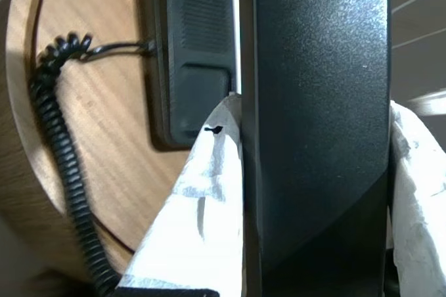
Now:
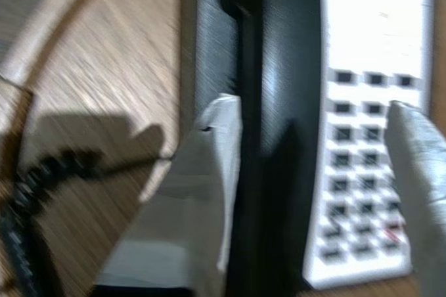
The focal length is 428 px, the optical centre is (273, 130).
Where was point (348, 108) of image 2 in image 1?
hidden
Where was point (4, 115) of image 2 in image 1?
[27, 8]
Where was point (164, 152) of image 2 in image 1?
[133, 46]
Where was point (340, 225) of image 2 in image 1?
hidden
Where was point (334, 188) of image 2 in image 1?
hidden
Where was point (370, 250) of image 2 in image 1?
hidden
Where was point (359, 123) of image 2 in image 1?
hidden
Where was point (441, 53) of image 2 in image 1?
hidden
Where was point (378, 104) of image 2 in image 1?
hidden
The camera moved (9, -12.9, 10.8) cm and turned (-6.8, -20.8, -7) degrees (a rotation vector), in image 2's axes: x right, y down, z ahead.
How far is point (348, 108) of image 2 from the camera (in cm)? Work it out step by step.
In image 1: hidden, so can't triangulate
Depth ≈ 25.0 cm
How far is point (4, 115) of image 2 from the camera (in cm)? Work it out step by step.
In image 1: (27, 8)
Lens distortion: small
With the camera's turn undone = (27, 8) rotated by (6.8, 20.8, 7) degrees = (216, -49)
Disparity in x = 216 − 4 = 212 px
Pixels from centre = 216 − 273 = -57 px
Depth = (focal length × move right − pixels from centre × move ahead) ÷ disparity = (428 × 9 − (-57) × 10.8) ÷ 212 = (3852 − (-615.6)) ÷ 212 = 4467.6 ÷ 212 = 21.1 cm
